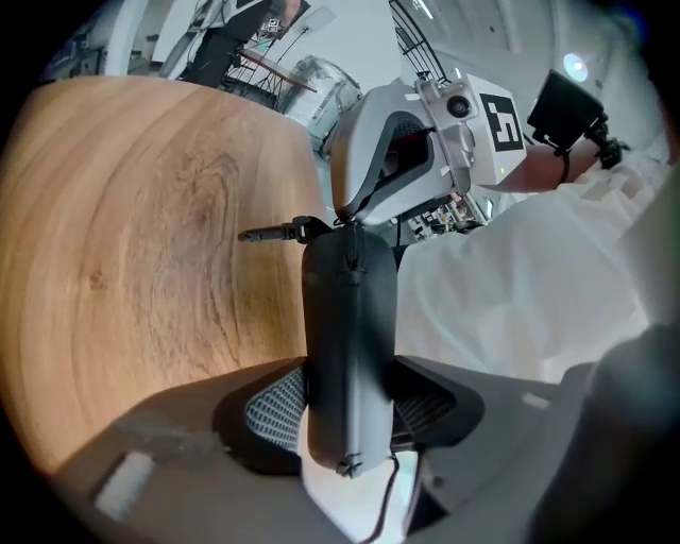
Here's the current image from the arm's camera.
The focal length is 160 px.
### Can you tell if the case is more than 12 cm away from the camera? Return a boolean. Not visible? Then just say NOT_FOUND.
false

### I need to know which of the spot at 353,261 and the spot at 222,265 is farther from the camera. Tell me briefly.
The spot at 222,265, by depth.

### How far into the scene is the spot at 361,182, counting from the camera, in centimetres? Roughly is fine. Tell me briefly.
About 8 cm.

